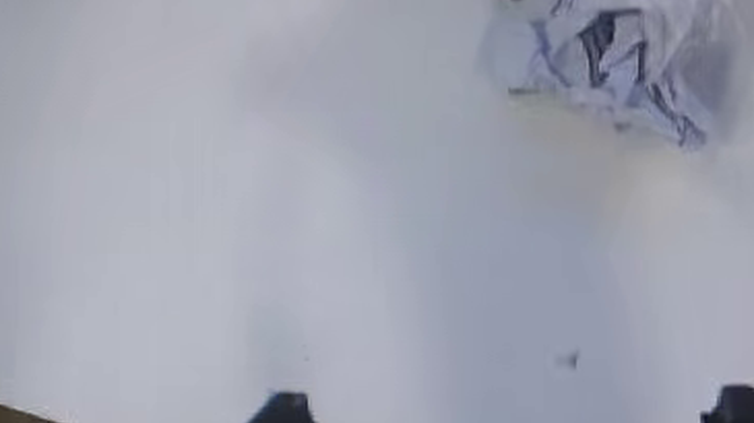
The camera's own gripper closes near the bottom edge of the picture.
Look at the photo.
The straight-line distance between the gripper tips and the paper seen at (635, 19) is 0.207m.
